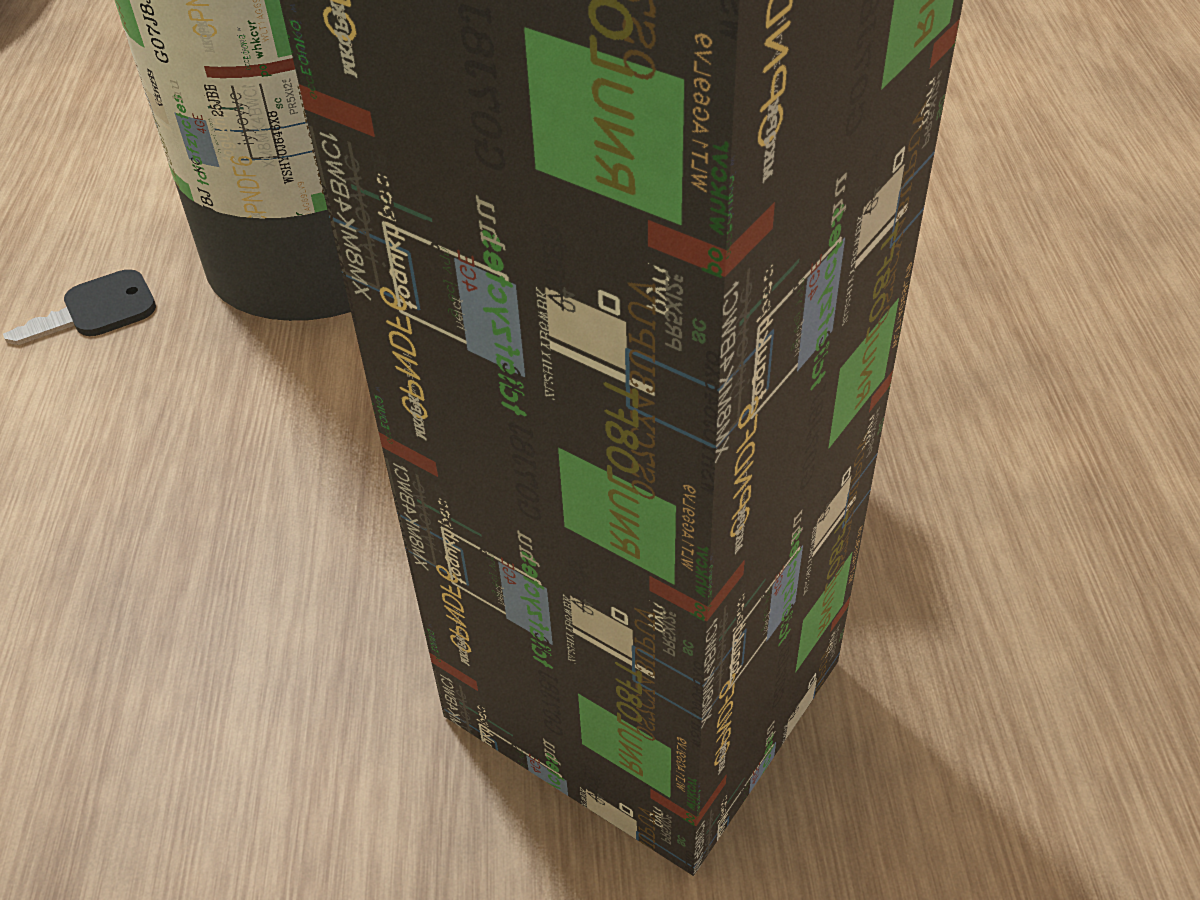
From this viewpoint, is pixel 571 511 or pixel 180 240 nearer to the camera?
pixel 571 511

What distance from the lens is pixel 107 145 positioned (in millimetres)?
474

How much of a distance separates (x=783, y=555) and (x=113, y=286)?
0.915ft

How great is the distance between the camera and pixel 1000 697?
296 mm

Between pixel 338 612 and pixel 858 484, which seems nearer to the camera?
pixel 858 484

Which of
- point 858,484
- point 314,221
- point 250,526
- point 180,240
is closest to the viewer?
point 858,484

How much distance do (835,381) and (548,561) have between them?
0.058m

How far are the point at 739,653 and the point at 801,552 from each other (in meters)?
0.023

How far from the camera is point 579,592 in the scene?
21.9 cm

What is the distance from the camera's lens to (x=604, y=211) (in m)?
0.155

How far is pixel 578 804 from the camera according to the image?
281 mm

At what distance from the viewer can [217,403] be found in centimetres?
37.4

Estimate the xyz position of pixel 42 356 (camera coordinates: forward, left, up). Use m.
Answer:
(0.392, 0.175, 0.029)

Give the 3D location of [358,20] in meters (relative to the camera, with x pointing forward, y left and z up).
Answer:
(0.160, 0.031, 0.055)

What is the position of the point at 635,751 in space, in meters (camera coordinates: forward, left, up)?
(0.246, -0.007, -0.059)

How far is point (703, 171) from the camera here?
14.1 centimetres

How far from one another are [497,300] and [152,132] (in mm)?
354

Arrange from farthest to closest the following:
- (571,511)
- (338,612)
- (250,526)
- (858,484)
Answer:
(250,526), (338,612), (858,484), (571,511)

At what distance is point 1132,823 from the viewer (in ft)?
0.897

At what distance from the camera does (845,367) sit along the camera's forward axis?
0.207 metres

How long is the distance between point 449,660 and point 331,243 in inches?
6.36

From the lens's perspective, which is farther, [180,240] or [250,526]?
[180,240]

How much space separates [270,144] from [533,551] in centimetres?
18.8
